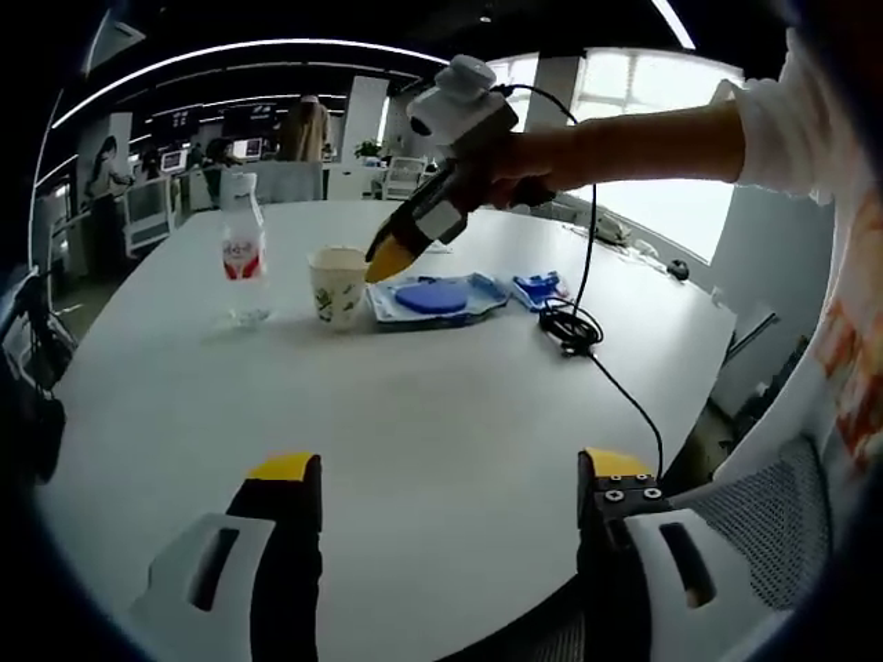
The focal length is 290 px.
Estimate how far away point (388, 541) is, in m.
0.146
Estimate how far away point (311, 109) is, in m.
1.817
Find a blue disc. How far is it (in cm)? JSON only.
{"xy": [424, 297], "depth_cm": 40.2}
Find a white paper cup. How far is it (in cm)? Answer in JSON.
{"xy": [335, 272], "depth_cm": 27.2}
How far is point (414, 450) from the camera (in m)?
0.213
